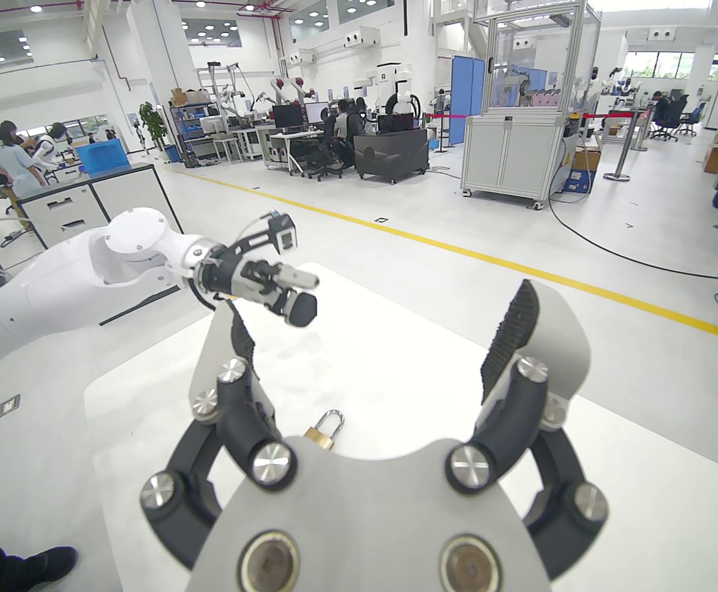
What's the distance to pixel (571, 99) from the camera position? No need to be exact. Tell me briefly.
Roughly 216 cm.
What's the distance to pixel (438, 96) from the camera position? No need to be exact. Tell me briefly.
Roughly 580 cm.
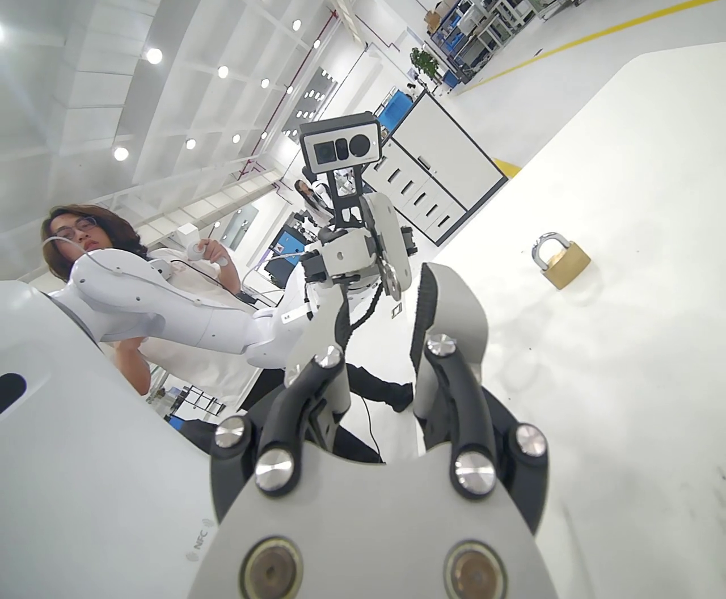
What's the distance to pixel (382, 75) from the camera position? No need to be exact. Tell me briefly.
Roughly 536 cm.
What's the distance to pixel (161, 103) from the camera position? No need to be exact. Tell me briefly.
Roughly 336 cm.
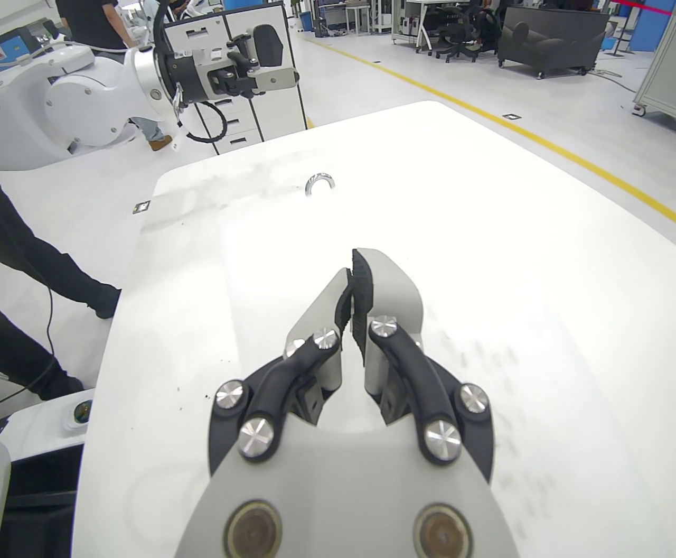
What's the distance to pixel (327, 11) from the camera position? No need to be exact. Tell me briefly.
Roughly 490 cm.
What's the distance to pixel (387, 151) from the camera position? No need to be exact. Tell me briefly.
Roughly 43 cm.
